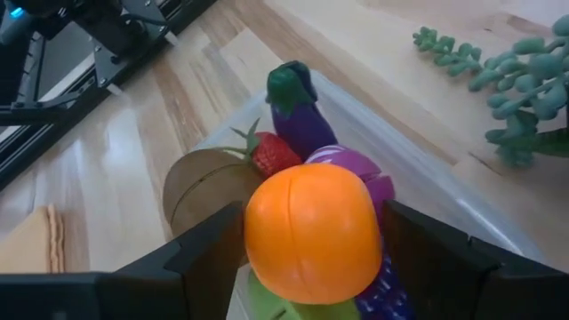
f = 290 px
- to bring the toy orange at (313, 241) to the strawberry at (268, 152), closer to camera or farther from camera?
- farther
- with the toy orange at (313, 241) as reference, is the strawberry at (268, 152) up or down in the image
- up
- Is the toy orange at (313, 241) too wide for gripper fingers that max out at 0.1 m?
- no
